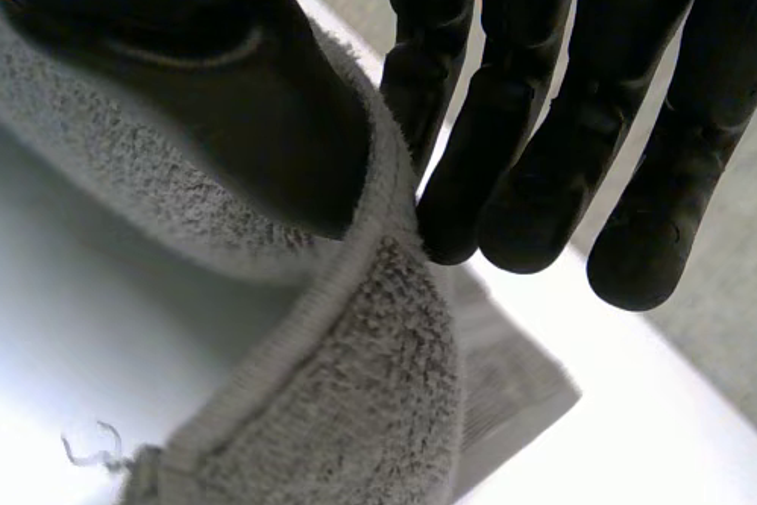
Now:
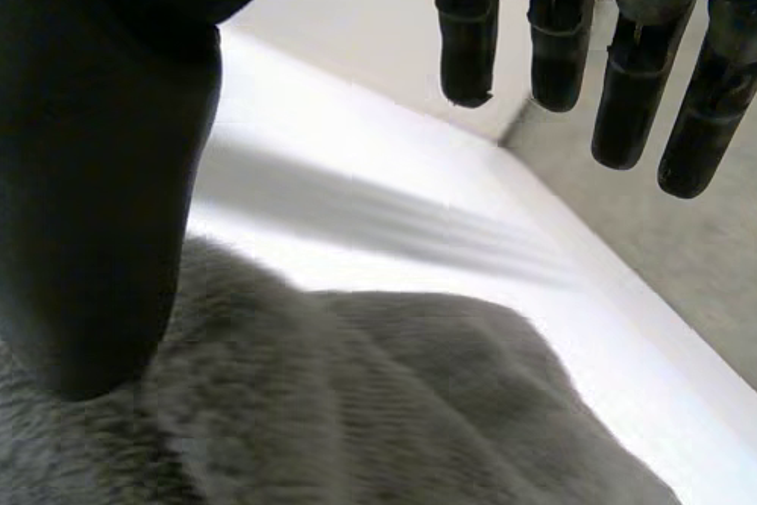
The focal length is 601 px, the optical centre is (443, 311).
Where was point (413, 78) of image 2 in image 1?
out of view
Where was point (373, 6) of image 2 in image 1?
out of view
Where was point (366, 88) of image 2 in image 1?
out of view
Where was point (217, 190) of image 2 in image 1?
out of view
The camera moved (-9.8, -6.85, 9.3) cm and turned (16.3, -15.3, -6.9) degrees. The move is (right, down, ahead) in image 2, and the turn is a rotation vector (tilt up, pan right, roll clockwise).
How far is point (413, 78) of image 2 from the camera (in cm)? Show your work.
In image 1: out of view, so can't triangulate
Estimated depth ~ 78.8 cm
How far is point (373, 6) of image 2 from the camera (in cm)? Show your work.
In image 1: out of view, so can't triangulate
Estimated depth ~ 69.9 cm
